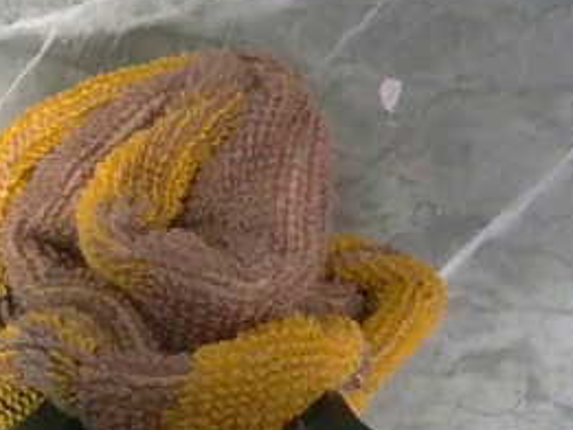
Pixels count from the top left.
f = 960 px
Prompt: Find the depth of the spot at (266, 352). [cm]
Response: ~11.0 centimetres

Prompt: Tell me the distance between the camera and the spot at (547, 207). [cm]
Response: ~16.9 centimetres

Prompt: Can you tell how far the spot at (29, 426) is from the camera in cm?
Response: ~10.2 centimetres

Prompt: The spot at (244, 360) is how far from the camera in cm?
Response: ~10.8 centimetres

